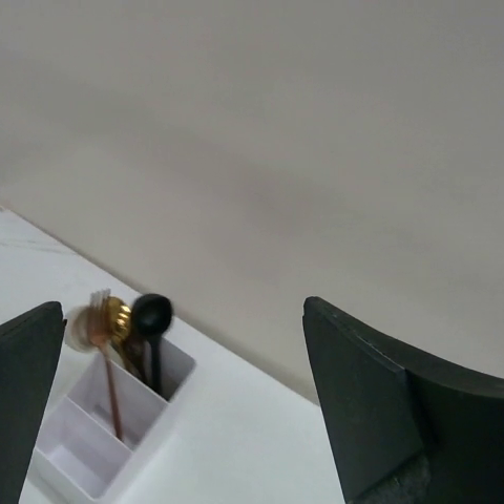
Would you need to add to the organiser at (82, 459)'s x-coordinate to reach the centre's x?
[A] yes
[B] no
A
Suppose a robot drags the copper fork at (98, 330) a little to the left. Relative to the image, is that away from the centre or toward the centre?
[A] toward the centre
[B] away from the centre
B
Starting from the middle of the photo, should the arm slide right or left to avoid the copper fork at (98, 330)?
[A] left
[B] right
B
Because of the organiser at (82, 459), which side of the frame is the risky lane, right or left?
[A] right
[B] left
B
